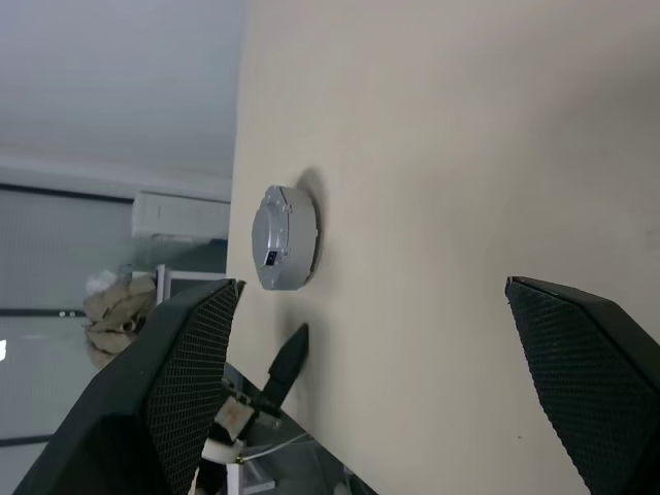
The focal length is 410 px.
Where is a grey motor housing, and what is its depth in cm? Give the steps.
Pixel: (285, 231)
Endpoints: (284, 187), (284, 289)
Size in the image = 289 - 187 = 102 px
Actual size ≈ 9.1 cm
Depth = focal length · actual size / size in the image = 410 · 9.1 / 102 = 36.6 cm
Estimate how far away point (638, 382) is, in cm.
6.1
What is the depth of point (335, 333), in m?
0.321
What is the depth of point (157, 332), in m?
0.068
